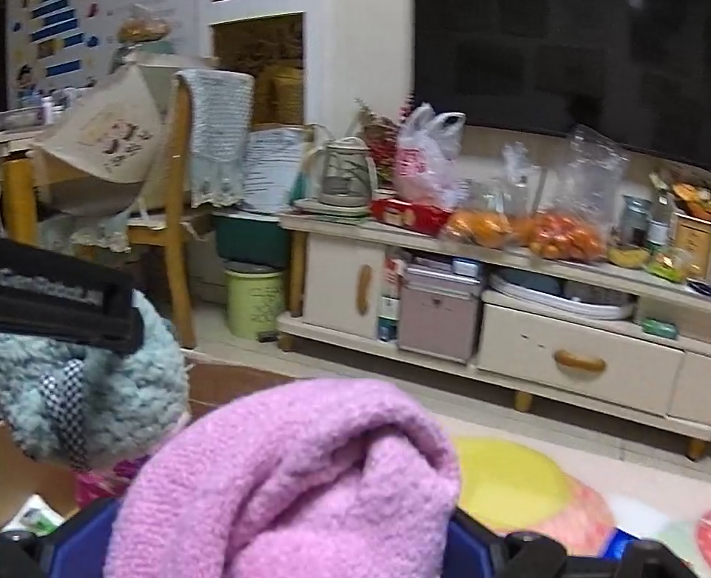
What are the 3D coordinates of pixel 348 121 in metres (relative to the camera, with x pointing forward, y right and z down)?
(1.578, -0.012, -0.496)

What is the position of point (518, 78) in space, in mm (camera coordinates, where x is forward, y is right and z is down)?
(1317, 431, -553)

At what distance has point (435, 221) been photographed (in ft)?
4.22

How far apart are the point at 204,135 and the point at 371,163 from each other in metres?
0.45

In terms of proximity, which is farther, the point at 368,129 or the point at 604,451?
the point at 368,129

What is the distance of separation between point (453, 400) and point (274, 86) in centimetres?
111.4

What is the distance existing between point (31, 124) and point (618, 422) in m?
1.79

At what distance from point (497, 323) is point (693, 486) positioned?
2.806 ft

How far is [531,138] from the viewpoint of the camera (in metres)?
1.35

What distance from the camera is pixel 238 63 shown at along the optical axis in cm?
169.9

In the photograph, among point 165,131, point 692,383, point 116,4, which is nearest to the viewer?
point 692,383

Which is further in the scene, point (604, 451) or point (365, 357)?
point (365, 357)

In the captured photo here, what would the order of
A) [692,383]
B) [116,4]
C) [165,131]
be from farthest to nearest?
[116,4] → [165,131] → [692,383]

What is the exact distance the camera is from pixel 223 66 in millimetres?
1716

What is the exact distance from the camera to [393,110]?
4.975ft

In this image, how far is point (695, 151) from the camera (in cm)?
118.1

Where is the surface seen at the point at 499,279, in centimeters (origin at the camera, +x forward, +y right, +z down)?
(128.4, 34.5, -2.9)

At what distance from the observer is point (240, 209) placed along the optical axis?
1654 millimetres

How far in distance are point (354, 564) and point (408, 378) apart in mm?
1367

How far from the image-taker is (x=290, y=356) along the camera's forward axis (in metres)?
1.52

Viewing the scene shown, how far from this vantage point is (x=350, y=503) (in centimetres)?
10.0

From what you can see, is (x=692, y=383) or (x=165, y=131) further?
(x=165, y=131)

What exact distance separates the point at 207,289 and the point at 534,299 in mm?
1107
